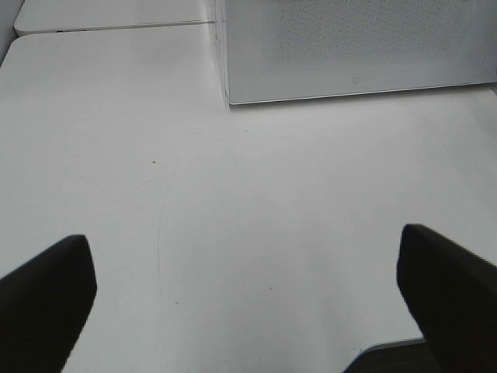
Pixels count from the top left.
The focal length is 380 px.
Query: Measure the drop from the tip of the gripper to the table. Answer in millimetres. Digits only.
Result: 241
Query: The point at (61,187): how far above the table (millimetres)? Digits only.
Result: 0
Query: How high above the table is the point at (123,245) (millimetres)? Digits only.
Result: 0
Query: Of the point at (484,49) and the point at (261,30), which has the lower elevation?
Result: point at (484,49)
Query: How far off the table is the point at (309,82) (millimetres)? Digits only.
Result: 42
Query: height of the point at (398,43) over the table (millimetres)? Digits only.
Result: 90
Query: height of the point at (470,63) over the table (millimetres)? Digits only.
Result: 50
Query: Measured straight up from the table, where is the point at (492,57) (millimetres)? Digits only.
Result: 58
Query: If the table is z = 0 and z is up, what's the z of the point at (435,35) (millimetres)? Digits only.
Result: 96
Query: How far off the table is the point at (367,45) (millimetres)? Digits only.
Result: 91
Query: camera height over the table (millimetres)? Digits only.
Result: 353
